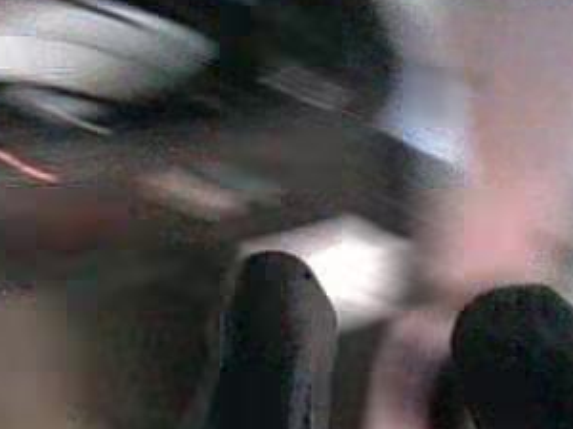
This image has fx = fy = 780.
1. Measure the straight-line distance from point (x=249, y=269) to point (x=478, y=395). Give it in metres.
0.032 meters or so.
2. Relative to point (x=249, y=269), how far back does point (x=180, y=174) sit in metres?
About 0.226 meters further away.
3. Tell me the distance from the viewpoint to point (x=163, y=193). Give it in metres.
It's 0.323 meters away.
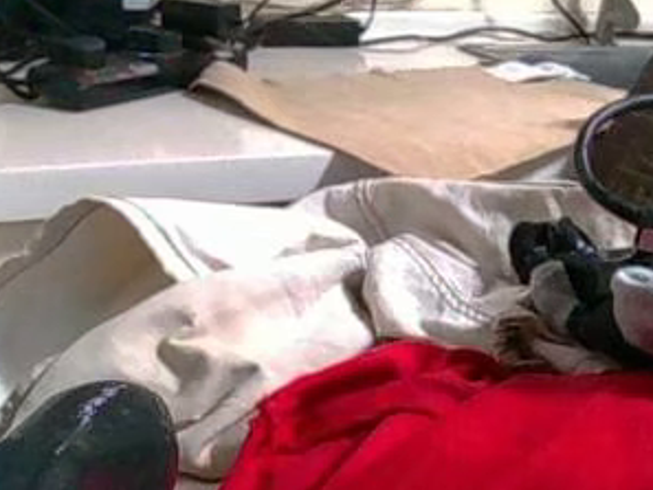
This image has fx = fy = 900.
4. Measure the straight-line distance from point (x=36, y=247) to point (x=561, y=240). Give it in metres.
0.227 meters or so.
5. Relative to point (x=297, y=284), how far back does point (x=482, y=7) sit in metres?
About 0.743 meters further away.
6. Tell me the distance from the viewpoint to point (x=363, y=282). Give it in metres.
It's 0.435 meters away.
